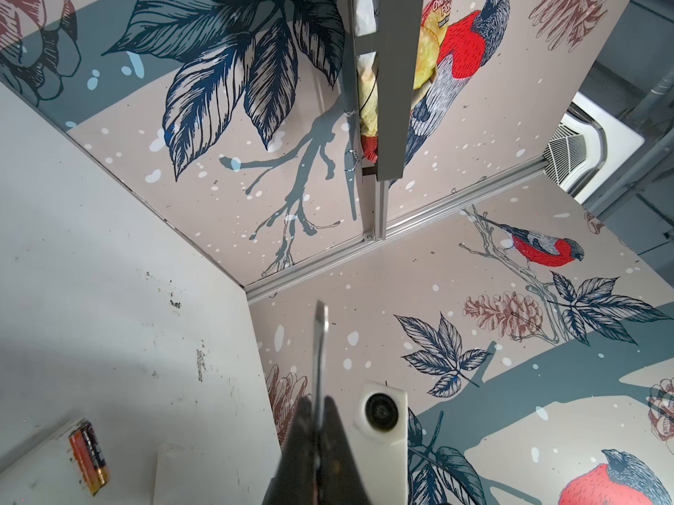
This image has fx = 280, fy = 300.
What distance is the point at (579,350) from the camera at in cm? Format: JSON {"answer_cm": 67.7}
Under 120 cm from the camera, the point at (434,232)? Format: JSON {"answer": true}
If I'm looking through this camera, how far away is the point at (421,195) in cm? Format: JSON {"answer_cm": 81.3}
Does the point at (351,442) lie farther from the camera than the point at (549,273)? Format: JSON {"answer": false}
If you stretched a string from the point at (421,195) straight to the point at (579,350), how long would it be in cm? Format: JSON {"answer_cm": 48.1}
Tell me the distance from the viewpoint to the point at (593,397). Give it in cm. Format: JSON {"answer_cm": 64.1}
